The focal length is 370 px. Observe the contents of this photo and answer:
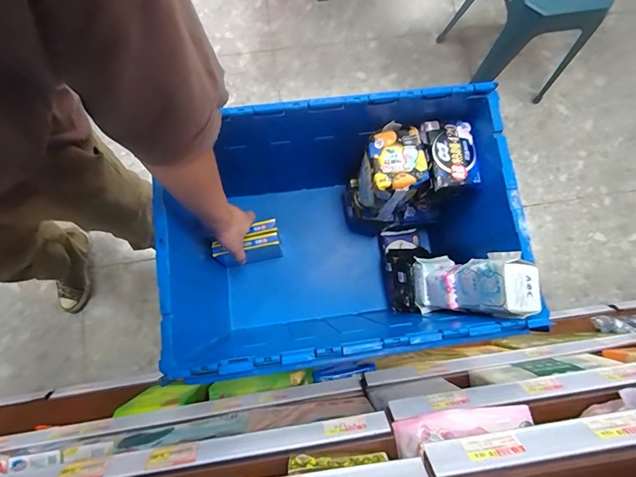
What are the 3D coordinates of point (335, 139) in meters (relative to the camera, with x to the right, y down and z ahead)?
(0.035, -0.194, 0.727)

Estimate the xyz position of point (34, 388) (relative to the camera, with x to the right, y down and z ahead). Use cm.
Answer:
(-100.5, 53.2, 131.4)

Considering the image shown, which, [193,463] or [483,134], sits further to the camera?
[483,134]

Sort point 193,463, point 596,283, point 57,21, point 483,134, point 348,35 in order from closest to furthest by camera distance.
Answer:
point 57,21
point 193,463
point 483,134
point 596,283
point 348,35

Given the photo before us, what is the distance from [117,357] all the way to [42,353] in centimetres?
28.3

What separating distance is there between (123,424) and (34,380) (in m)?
0.779

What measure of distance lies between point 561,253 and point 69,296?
6.235ft

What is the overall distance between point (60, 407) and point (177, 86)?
1.184 meters

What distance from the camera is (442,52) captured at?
165.4 centimetres

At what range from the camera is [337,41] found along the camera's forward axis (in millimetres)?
1669

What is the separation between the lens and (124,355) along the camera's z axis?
135.6 cm

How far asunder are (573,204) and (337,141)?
4.256 feet

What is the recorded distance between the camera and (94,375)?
1.331 m

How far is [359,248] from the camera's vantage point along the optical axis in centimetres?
93.9

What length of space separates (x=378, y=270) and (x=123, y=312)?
1023 millimetres

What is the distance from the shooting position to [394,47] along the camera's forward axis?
1690mm

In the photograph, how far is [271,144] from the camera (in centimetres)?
71.6

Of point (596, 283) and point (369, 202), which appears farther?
point (596, 283)

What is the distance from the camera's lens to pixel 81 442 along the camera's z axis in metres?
0.773

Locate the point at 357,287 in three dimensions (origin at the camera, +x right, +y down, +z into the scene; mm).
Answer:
(98, 123, 926)

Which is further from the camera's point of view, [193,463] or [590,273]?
[590,273]

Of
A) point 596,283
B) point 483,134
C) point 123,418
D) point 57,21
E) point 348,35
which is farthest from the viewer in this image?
point 348,35

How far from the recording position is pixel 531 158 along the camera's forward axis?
5.303 feet
